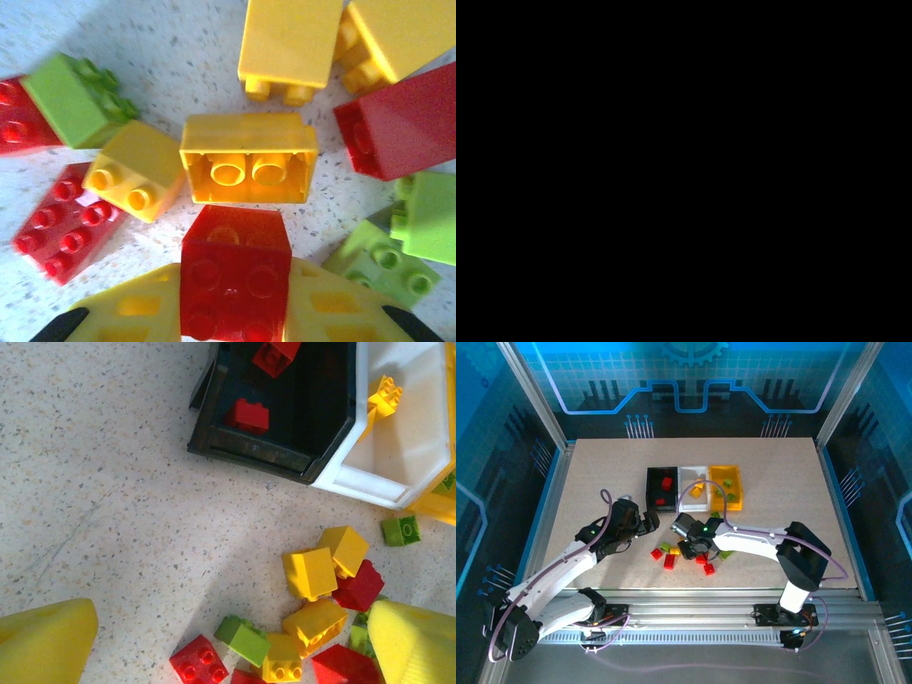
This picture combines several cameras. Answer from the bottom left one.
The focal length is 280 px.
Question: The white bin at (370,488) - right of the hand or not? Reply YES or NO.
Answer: YES.

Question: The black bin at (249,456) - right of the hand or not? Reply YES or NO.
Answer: YES.

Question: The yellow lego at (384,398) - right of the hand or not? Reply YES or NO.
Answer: YES.

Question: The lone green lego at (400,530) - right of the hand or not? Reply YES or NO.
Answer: YES.

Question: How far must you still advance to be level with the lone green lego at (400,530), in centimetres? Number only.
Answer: 20.0

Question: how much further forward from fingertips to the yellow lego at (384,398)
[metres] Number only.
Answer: 0.258

